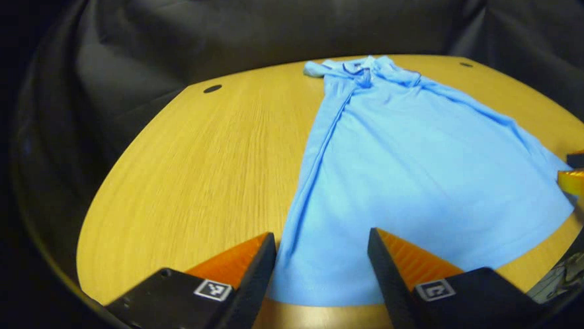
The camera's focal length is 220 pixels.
| the spot at pixel (201, 125) range from camera | 343 mm |
| camera depth of the spot at pixel (495, 223) | 112 mm |
| nearest pick (the light blue polo shirt located at (405, 168), the spot at pixel (229, 83)) | the light blue polo shirt located at (405, 168) |
| the wooden table located at (200, 168) depth estimate | 248 mm |
